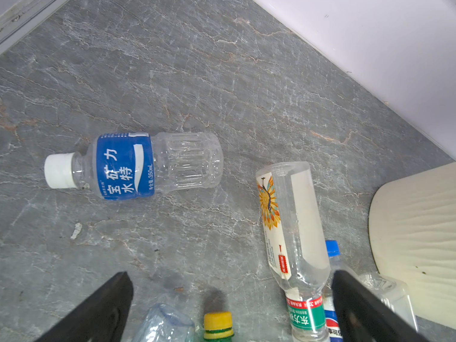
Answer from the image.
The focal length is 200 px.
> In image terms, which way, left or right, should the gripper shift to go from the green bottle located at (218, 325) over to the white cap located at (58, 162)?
Left
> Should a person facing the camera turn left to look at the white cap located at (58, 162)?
No
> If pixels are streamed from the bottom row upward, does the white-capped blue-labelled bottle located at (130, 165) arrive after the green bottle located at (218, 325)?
Yes
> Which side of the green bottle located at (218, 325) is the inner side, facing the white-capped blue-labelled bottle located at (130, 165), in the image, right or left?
Left
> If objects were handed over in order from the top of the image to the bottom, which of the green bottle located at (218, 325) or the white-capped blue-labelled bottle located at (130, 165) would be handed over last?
The green bottle
